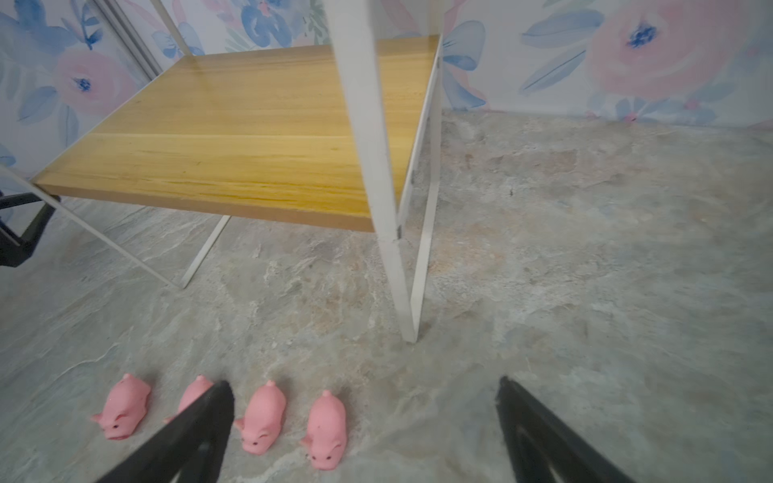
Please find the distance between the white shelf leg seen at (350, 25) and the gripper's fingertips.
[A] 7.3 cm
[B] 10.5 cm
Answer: B
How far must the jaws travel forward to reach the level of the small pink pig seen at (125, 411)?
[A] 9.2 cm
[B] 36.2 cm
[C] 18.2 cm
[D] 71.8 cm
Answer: A
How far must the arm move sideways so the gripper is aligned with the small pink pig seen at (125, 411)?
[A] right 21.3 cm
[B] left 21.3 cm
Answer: B
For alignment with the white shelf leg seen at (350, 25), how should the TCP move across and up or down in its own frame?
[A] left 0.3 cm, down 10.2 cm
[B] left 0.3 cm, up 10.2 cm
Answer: B
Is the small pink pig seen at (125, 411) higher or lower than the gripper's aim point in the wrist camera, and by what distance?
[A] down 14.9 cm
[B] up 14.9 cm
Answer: A
